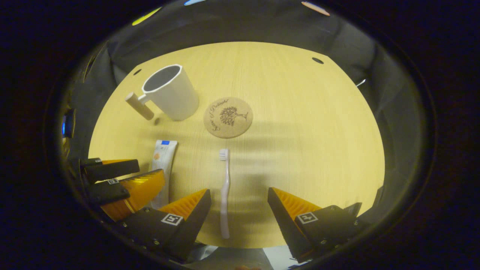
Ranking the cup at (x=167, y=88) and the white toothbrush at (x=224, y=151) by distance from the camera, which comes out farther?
the white toothbrush
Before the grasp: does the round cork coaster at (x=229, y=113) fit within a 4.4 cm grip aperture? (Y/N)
N
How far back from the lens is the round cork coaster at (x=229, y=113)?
24.6 cm
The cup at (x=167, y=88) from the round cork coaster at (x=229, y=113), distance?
13.5 cm
